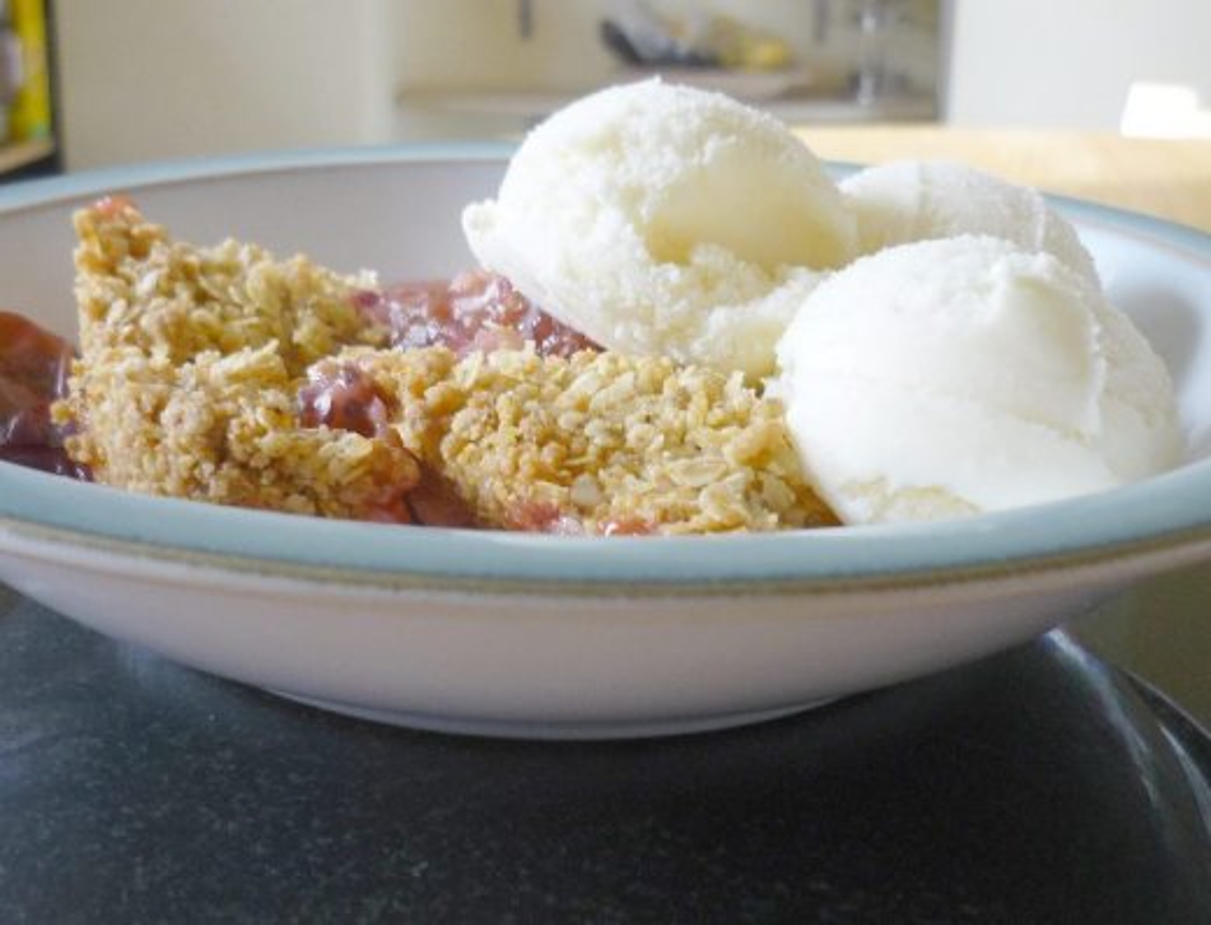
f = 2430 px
Any idea how far the dessert at <401, 411> is from the scoop of ice cream at <967, 385>? In centimeters, please. Format: JSON
=> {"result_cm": 8.7}
Distance of the spot at pixel <527, 418> from the lens? In centimeters, please. Format: JSON
=> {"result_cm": 36.3}
How far do you reckon the spot at pixel <350, 201> is from the spot at pixel <1060, 770>? In centimeters, please. Format: JSON
=> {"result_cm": 25.0}
Please estimate how far the spot at pixel <261, 187> lies from the spot at pixel <527, 418>. In centimeters, please. Format: JSON
=> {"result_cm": 18.1}
The scoop of ice cream at <967, 385> is how far from the camera? In centimeters, please. Format: JSON
=> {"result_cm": 35.9}
Looking at this photo, would you say the spot at pixel <350, 201> is nearer to the camera than the dessert at <401, 411>? Format: JSON
=> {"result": false}
What's the z-distance of the spot at pixel <1060, 770> from the camera? In centimeters, please. Format: JSON
=> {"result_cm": 34.0}
